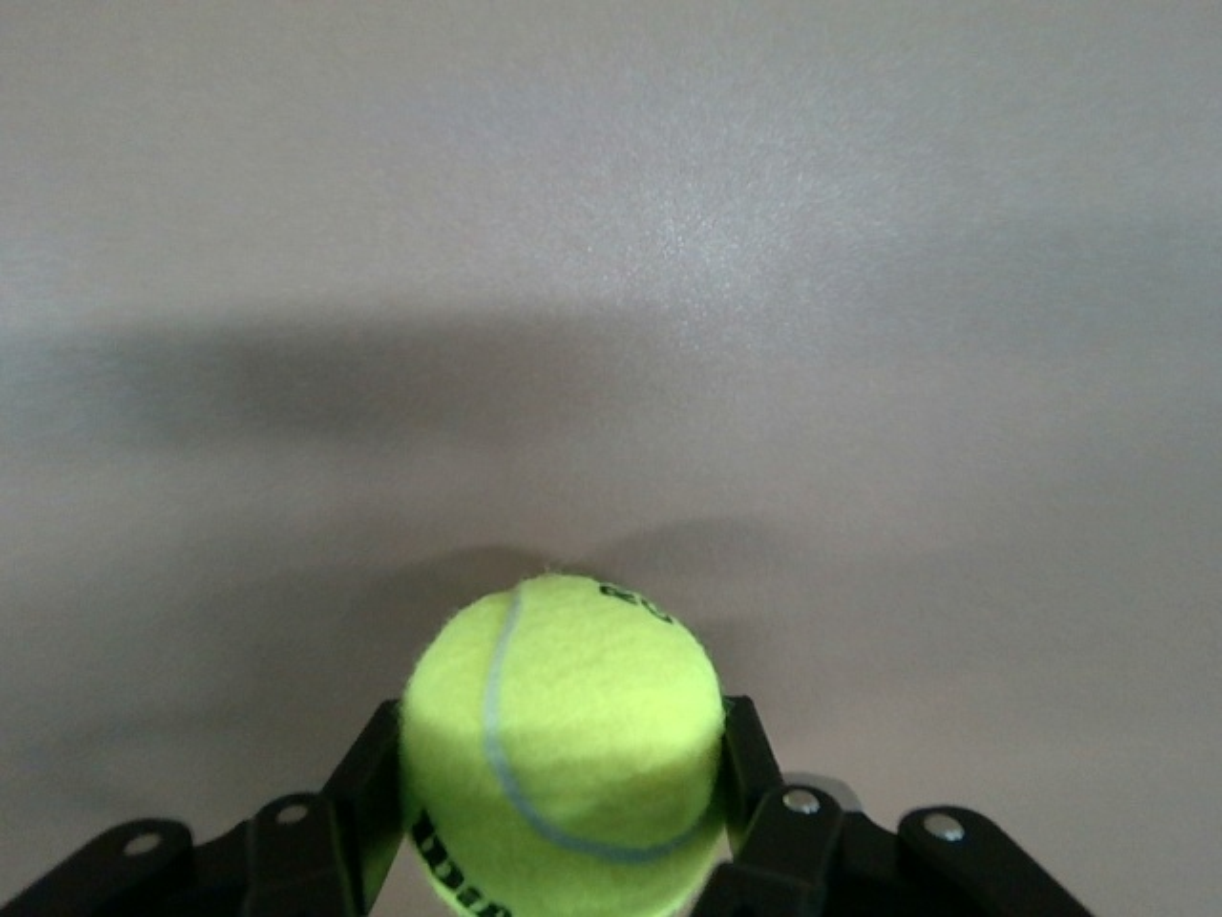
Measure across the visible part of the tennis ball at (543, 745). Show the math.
True size: about 5.8 cm
Endpoints: (400, 745), (720, 745)
Size in the image = 720 - 400 = 320 px
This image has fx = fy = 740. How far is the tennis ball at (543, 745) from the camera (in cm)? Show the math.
Depth = focal length * true size / size in the image = 740 * 5.8 / 320 = 13.4 cm
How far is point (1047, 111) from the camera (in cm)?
17.3
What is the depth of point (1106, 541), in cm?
19.6
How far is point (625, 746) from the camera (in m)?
0.124
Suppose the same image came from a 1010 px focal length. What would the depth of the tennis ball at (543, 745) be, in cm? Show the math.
Depth = focal length * true size / size in the image = 1010 * 5.8 / 320 = 18.3 cm
